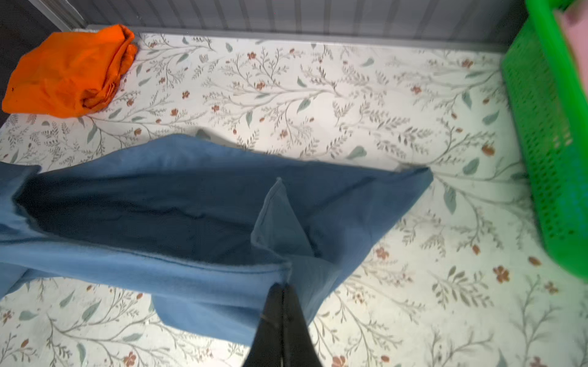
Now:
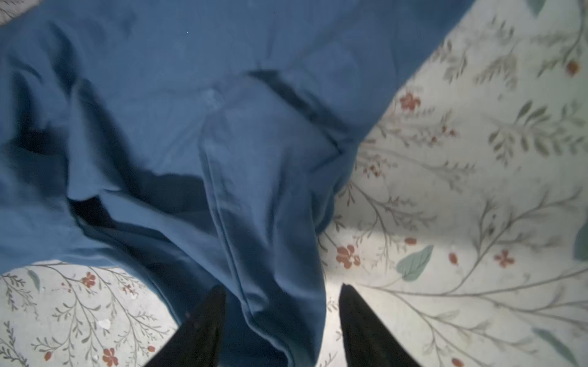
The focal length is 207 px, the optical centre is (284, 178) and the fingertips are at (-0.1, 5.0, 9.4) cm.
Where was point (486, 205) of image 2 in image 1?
[434, 337]
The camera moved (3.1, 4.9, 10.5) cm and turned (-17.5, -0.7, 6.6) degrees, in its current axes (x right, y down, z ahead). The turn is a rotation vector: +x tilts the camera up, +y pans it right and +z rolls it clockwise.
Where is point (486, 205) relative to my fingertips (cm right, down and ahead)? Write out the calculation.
Same point in image 1: (434, 337)
Lens distortion: small
Without the rotation = (434, 337) rotated by (17.5, 0.7, -6.6) degrees = (427, 240)
Shift in x = 427 − 486 = -59 px
Pixels from centre = 427 − 284 = 143 px
Depth = (focal length × move right − pixels from centre × move ahead) ÷ shift = (207 × 3.1 − 143 × 10.5) ÷ (-59) = (641.7 − 1501.5) ÷ (-59) = -859.8 ÷ (-59) = 14.6 cm
Right of the camera ≈ 14.4 cm
Down from the camera ≈ 1.7 cm
From the fingertips = (right, down, depth) − fingertips = (14.4, 1.7, 14.6) − (-0.1, 5.0, 9.4) = (14.5, -3.3, 5.2) cm
Is that point where the fingertips would close? no
